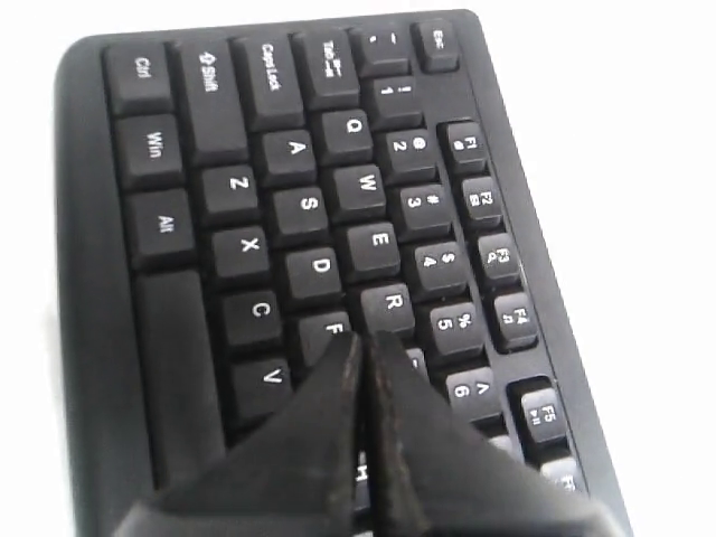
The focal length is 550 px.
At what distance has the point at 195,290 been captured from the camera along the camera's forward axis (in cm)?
15.1

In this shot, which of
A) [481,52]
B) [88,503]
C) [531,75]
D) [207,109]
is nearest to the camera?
[88,503]

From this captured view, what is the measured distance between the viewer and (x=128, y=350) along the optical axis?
0.147 m

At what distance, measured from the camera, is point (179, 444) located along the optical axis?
0.463 feet

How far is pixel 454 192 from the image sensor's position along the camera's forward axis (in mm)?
175

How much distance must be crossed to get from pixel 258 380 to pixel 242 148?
0.068 metres

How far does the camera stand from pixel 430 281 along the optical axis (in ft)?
0.535

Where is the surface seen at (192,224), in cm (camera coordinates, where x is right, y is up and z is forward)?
(-4.7, 0.6, 15.7)

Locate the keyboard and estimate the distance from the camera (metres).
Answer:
[167, 224], 0.155 metres

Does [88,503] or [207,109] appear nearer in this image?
[88,503]

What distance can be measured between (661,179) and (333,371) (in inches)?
6.87

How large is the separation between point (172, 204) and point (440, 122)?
0.289ft

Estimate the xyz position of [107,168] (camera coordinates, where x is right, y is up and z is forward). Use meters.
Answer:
(-0.072, 0.022, 0.159)

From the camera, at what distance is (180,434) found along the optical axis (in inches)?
5.58

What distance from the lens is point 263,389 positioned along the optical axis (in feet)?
0.483

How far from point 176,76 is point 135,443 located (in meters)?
0.105

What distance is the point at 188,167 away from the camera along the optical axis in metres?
0.162

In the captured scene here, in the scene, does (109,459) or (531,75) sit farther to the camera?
(531,75)
